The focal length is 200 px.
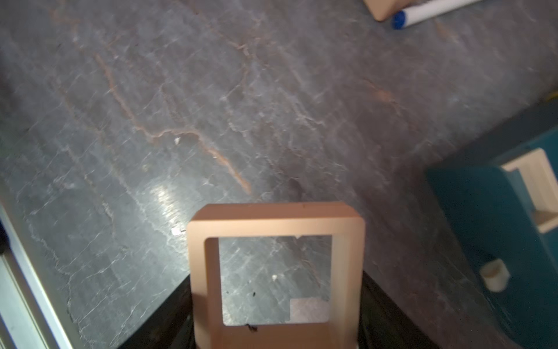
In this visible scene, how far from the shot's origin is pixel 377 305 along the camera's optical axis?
0.07 meters

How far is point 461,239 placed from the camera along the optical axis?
0.656 ft

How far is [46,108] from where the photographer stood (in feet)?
0.60

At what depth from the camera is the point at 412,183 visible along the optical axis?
0.670ft

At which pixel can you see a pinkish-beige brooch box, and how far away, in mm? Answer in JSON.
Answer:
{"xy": [276, 217], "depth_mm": 76}

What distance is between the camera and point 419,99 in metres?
0.21

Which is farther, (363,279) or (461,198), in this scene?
(461,198)

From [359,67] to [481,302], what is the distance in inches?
10.30

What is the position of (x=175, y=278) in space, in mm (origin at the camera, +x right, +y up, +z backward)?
(-92, -93, -181)

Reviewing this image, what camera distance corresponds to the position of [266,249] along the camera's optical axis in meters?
0.19

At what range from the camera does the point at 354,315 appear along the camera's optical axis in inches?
2.84

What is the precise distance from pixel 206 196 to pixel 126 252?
85mm

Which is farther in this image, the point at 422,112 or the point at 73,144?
the point at 422,112

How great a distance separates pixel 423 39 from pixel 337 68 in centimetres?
10.4

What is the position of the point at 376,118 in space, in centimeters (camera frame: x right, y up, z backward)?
(10.6, 5.2, -20.5)

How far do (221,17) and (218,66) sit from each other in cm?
4.8

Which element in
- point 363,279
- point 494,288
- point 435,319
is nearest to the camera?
point 363,279

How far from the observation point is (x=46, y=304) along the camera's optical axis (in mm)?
172
